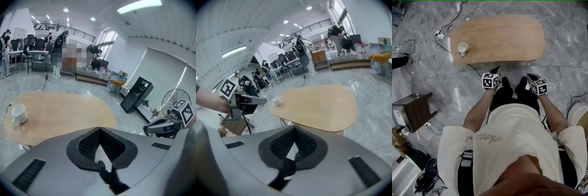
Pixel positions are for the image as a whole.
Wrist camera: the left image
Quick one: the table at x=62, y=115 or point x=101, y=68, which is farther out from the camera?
Point x=101, y=68.
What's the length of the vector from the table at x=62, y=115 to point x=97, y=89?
About 1.88 m.
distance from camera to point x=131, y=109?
About 1.63 m.
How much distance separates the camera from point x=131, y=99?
About 1.55 m.
